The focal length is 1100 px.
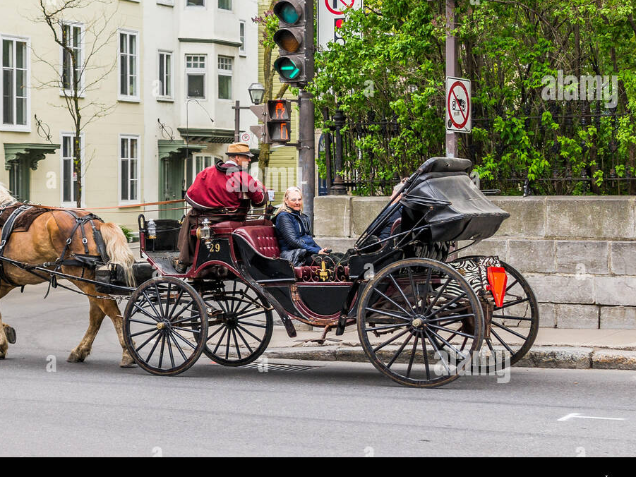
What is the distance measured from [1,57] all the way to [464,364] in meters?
21.5

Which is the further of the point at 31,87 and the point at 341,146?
the point at 31,87

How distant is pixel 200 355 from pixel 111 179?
2167cm

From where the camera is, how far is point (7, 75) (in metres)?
28.3

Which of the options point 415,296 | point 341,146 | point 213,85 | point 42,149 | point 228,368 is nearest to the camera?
point 415,296

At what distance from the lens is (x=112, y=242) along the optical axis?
448 inches

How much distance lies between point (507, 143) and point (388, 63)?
1.90 m

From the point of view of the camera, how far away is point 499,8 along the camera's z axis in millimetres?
14067

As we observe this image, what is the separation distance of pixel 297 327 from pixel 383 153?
8.20 ft

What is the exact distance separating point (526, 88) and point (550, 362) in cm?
419

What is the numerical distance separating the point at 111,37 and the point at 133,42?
4.86 feet

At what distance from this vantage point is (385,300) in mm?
9775

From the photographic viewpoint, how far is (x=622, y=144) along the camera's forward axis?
12.7 m

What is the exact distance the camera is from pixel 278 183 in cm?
4506

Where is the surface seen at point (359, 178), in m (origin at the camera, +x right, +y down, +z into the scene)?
(0.54, -0.78, 14.34)

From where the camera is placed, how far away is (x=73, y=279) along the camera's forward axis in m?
11.3

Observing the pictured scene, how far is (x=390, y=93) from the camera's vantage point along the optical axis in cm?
1448

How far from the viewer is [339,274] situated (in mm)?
10251

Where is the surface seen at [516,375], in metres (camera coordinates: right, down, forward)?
(1.87, 1.29, 10.53)

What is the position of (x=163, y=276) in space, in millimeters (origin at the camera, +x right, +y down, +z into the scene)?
(-1510, 370, 10684)
